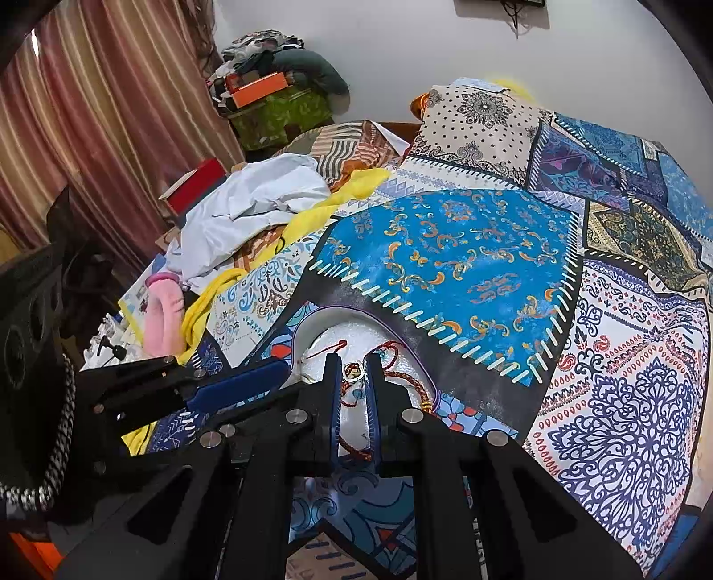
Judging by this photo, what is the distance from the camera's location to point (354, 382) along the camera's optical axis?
0.157 meters

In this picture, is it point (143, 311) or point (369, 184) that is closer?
point (369, 184)

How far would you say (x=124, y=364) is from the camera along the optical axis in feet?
0.404

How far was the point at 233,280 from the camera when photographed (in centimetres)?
52.2

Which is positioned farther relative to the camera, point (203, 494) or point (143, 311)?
point (143, 311)

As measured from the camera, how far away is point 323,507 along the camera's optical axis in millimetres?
130

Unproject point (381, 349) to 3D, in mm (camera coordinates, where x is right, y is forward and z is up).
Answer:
(21, 165, -33)

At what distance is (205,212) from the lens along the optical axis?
651 millimetres

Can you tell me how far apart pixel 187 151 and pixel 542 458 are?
1.846m

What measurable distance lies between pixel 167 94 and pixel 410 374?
5.987 ft

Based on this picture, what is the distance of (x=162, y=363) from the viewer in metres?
0.126

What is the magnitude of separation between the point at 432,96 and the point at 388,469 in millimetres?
587

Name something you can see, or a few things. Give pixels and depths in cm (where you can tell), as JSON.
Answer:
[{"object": "curtain", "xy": [89, 112]}, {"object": "patchwork bedspread", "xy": [446, 254], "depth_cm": 21.9}, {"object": "small ring", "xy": [354, 371]}]

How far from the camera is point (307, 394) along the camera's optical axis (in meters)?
0.094

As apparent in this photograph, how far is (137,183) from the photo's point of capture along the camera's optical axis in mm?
1105

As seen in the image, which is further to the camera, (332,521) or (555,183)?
(555,183)

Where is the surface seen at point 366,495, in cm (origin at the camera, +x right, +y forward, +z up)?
(1.2, 13.2, -11.8)

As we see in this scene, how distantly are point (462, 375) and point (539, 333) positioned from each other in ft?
0.216
